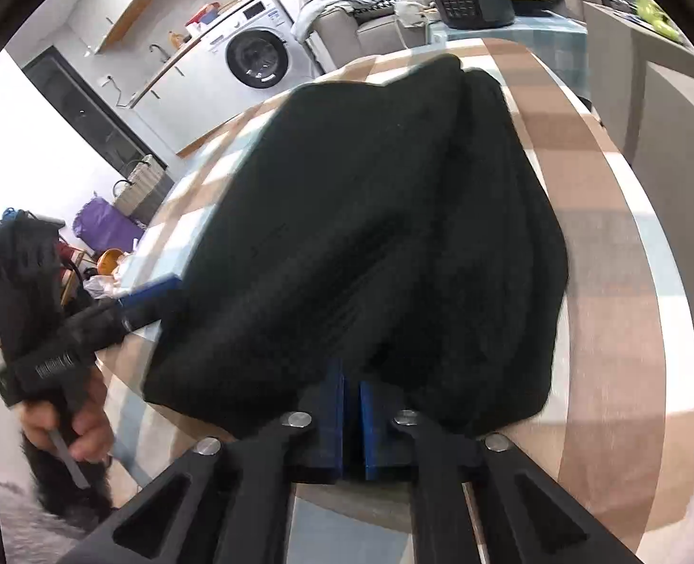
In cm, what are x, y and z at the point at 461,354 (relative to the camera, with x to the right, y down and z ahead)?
(5.2, 3.2, 12.0)

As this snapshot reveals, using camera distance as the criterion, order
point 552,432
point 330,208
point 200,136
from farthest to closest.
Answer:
point 200,136, point 330,208, point 552,432

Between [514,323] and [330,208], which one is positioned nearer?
[514,323]

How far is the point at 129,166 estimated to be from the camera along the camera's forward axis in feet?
8.222

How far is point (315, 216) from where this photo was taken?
0.610 ft

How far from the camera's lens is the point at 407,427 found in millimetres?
73

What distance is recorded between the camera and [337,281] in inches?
5.96

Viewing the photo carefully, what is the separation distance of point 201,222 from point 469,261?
0.333m

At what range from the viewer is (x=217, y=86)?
1.867 meters

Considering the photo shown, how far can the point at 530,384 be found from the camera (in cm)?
10.6

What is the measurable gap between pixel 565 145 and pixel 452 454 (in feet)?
0.848

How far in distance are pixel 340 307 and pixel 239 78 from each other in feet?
7.599

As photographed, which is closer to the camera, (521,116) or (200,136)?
(521,116)

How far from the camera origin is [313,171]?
21.4 centimetres

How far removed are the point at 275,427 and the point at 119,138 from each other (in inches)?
145.07

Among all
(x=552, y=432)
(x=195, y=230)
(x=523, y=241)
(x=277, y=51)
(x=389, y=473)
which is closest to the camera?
(x=389, y=473)

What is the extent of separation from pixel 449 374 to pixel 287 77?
231.1 cm

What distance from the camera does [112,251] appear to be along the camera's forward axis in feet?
2.675

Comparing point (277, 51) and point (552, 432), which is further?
point (277, 51)

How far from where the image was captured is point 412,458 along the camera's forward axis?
0.207 ft

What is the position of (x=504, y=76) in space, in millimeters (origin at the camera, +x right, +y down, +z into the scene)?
(190, -250, 248)

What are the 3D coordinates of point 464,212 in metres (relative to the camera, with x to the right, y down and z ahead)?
(0.066, -0.039, 0.152)

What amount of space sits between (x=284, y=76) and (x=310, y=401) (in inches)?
91.30
